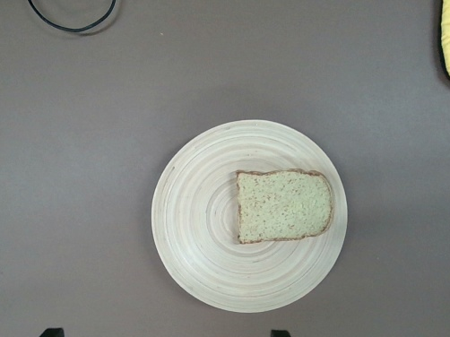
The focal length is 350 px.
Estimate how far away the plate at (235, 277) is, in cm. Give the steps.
True span ≈ 30.8 cm
Opposite edges: (151, 216), (346, 216)
Span in the image = 346 - 151 = 195 px
Distance = focal length · true span / span in the image = 350 · 30.8 / 195 = 55.3 cm
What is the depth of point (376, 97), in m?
0.55
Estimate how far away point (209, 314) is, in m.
0.61
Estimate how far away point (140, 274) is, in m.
0.61
